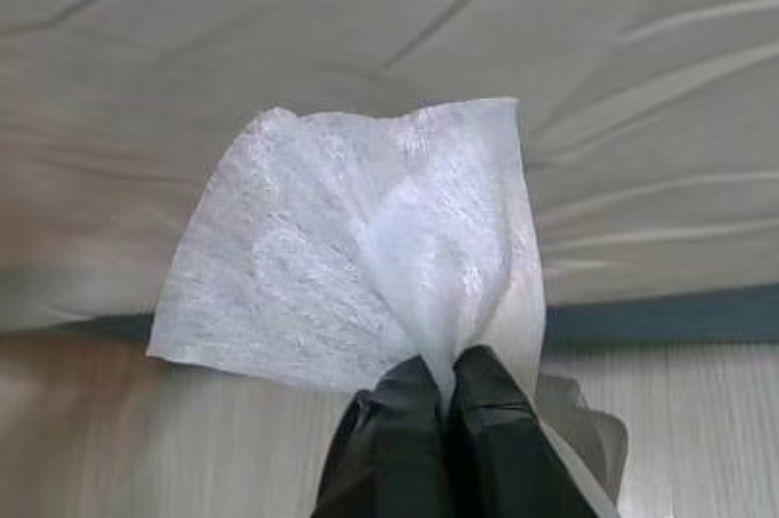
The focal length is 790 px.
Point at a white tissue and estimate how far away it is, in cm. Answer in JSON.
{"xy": [358, 252], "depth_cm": 11.3}
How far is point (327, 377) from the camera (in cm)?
11.7
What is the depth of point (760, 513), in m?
0.500
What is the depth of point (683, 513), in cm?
50.5
